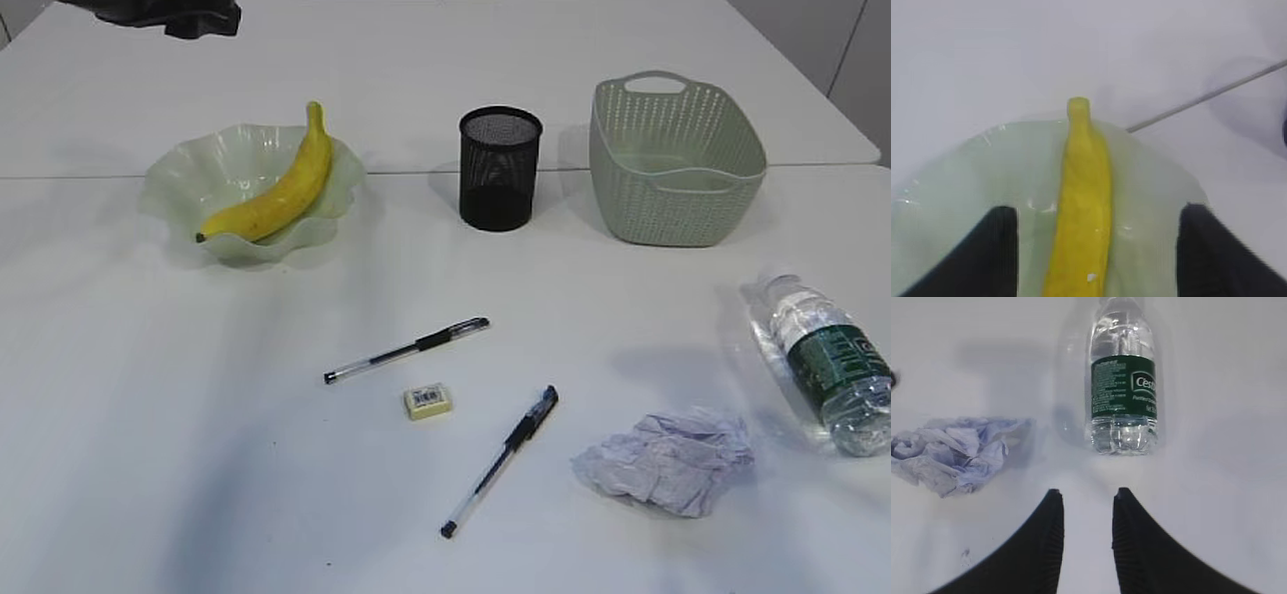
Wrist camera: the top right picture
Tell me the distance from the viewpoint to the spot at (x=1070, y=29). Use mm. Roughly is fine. 475 mm.
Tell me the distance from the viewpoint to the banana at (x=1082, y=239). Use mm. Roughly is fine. 326 mm.
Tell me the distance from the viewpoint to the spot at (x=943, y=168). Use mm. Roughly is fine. 345 mm.
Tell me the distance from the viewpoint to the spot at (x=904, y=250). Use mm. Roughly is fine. 345 mm.
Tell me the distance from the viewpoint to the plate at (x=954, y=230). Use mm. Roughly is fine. 355 mm.
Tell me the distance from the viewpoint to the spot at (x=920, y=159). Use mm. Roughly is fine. 408 mm.
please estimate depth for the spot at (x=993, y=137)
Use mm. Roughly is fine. 349 mm or so.
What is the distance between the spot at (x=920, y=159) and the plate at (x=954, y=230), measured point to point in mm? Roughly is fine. ~82 mm
